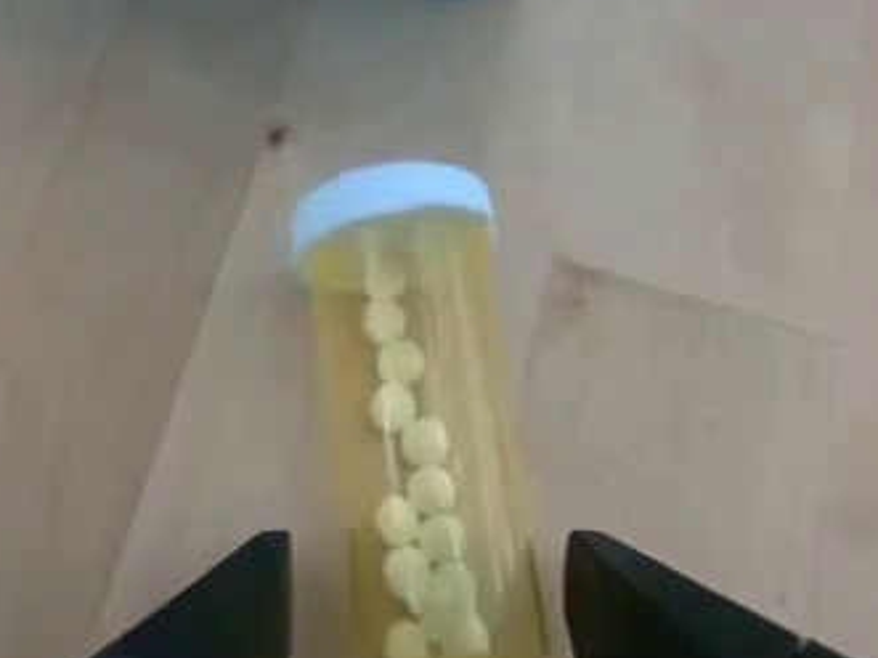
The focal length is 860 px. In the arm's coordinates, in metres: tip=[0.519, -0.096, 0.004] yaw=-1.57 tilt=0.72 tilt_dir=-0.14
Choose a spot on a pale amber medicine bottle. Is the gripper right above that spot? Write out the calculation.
Pale amber medicine bottle: pixel (396, 221)
Spot straight below the gripper: (427, 561)
Gap right in the image ≈ -0.006 m
Gap up in the image ≈ 0.039 m
Image right, in the arm's axes = (cos(yaw), sin(yaw)) = (cos(-1.57), sin(-1.57)) = (0.001, -1.000)
Image up, in the arm's axes = (-sin(yaw), cos(yaw)) = (1.000, 0.001)
Move = gap right · image right + gap up · image up = -0.006 · (0.001, -1.000) + 0.039 · (1.000, 0.001) = (0.039, 0.006) m
Goal = tip + move = (0.519, -0.096) + (0.039, 0.006) = (0.558, -0.090) m
Length of the move = √(0.039² + 0.006²) = 0.039 m
Lined up (within 0.02 m)? 0.039 ≥ 0.02, so no
